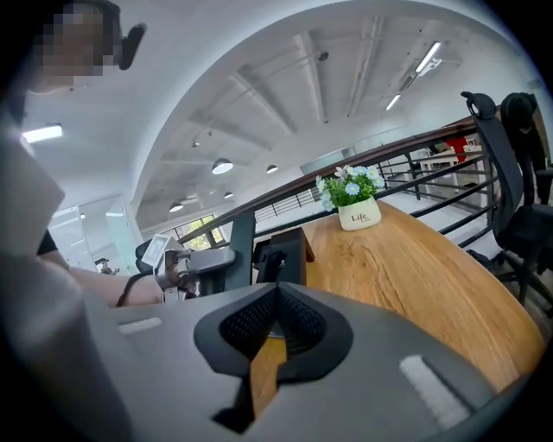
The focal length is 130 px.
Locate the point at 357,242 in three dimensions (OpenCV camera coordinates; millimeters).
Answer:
(191, 57, 292)

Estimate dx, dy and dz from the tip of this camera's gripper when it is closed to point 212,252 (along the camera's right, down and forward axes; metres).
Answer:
(-0.102, 0.001, 0.088)

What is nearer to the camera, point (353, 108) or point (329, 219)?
point (329, 219)

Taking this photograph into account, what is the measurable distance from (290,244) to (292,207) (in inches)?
216.18

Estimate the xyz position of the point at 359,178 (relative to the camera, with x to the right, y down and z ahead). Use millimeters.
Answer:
(206, -104, 297)

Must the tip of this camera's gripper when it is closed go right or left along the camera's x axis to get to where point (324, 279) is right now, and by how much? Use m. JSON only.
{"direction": "right", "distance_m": 0.092}

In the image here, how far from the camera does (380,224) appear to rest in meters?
0.311

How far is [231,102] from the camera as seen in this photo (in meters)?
2.193

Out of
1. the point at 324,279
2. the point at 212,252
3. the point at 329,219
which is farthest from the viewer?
the point at 329,219

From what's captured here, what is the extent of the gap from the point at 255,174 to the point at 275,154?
1.332 metres

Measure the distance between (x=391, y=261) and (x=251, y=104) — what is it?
4.085 meters

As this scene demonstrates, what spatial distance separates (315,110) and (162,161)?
204.24 inches

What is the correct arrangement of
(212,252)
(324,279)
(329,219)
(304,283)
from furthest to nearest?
(329,219) → (324,279) → (212,252) → (304,283)

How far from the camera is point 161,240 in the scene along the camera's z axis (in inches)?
7.60

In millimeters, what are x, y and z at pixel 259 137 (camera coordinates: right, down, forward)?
(-732, -3028, 4391)

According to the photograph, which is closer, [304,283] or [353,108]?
[304,283]

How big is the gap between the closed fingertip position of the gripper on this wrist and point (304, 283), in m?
0.089

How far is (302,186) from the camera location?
69.5cm

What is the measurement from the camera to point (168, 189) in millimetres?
4178

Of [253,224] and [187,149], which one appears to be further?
[187,149]

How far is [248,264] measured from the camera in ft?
0.637

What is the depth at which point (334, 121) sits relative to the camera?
14.373ft

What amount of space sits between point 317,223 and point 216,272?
47.3 centimetres

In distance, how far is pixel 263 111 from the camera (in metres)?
3.193

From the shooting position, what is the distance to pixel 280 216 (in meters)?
5.856

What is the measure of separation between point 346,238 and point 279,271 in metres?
0.220

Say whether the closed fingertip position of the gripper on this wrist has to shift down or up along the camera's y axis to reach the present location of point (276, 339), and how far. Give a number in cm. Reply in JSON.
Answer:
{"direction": "down", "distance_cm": 11.3}
